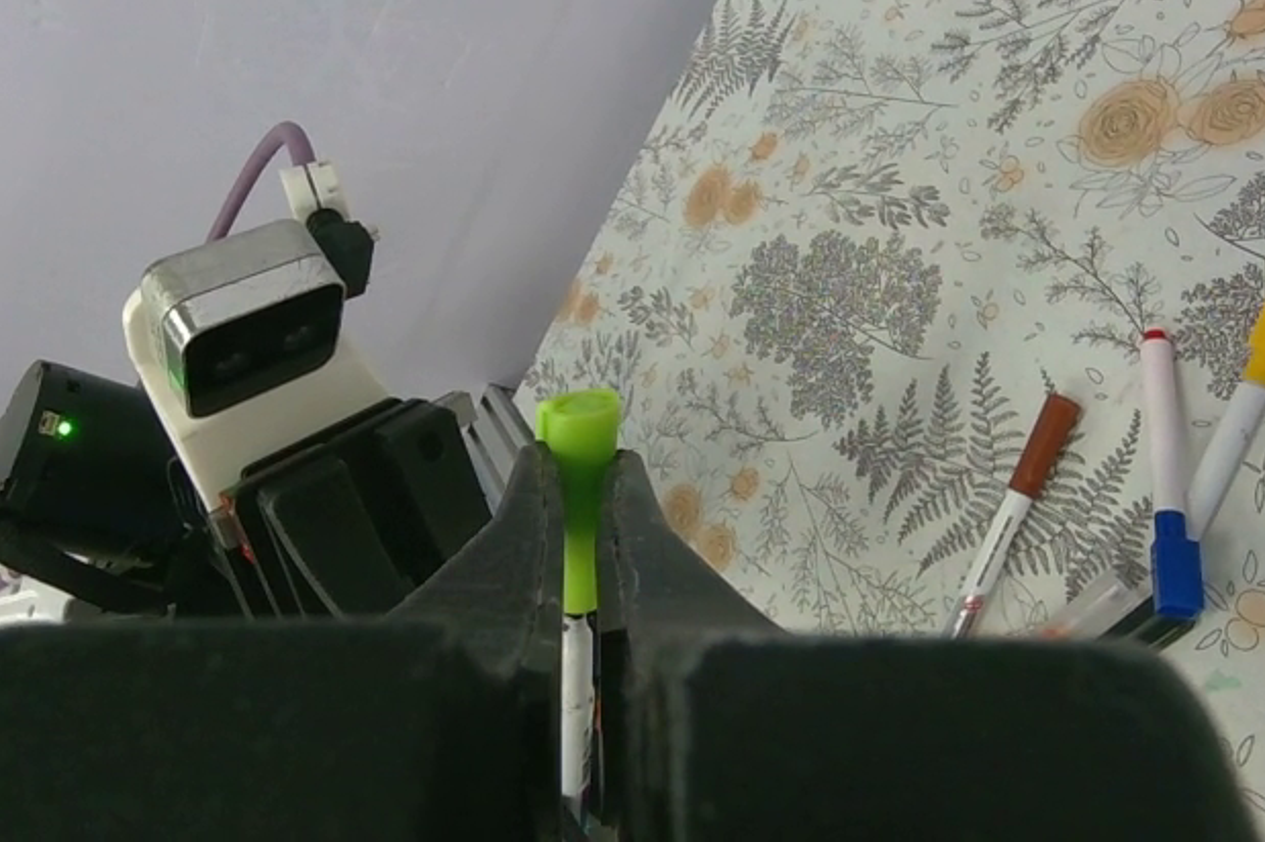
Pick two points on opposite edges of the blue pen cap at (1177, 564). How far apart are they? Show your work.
Physical span ≈ 3.5 cm
Edges: (1177, 511), (1177, 618)
Span in pixels = 618 - 511 = 107 px
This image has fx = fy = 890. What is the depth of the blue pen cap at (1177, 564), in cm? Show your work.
Distance = focal length · physical span / span in pixels = 890 · 3.5 / 107 = 29.1 cm
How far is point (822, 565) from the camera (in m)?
0.426
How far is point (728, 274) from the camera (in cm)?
55.6
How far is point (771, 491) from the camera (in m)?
0.471
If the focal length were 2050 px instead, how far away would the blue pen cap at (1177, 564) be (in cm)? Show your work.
Distance = focal length · physical span / span in pixels = 2050 · 3.5 / 107 = 67.1 cm
